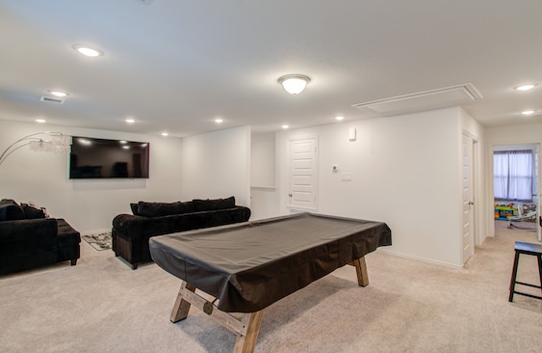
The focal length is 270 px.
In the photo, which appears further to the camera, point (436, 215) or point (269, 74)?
point (436, 215)

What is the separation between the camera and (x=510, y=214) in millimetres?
7852

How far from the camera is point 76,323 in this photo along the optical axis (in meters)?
2.48

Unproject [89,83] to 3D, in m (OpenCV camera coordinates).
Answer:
(-2.02, -1.04, 3.06)

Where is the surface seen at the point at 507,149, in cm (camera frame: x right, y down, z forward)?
(761, -86, 860)

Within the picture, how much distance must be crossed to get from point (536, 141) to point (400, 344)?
538cm

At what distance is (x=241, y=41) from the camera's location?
2.03 meters

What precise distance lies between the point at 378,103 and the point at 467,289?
250 centimetres

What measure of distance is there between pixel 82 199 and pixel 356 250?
6.10 metres

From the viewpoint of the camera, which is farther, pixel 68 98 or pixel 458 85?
pixel 68 98

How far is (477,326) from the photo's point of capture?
2387 millimetres

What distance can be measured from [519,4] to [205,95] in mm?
2971

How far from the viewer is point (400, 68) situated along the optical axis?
8.27 ft

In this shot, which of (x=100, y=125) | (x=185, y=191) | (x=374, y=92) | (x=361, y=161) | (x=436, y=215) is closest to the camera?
(x=374, y=92)

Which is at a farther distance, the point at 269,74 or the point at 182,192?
the point at 182,192

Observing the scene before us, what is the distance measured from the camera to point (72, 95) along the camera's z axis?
353 centimetres

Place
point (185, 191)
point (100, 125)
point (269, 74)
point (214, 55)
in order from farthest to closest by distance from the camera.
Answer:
1. point (185, 191)
2. point (100, 125)
3. point (269, 74)
4. point (214, 55)

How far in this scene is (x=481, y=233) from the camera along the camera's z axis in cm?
526

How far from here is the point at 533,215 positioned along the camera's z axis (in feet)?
24.4

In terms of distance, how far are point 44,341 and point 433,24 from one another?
3.69 metres

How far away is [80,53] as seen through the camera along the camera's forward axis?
7.49 feet

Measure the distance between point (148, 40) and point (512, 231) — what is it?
8.14 meters

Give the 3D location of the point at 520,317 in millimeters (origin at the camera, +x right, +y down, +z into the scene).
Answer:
(2320, 1308, 2517)
